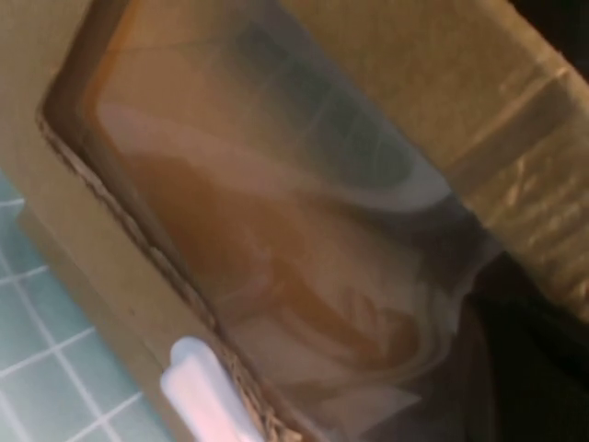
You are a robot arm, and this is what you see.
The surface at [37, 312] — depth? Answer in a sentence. The surface at [37, 312] appears at a camera distance of 33.8 centimeters.
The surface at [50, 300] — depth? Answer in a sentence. The surface at [50, 300] appears at a camera distance of 34.5 centimeters.
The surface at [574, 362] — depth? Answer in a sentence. The surface at [574, 362] appears at a camera distance of 8.2 centimeters.
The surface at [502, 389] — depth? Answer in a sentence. The surface at [502, 389] appears at a camera distance of 7.1 centimeters.
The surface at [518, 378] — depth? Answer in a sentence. The surface at [518, 378] appears at a camera distance of 7.3 centimeters.
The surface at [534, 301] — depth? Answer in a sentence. The surface at [534, 301] appears at a camera distance of 10.5 centimeters.
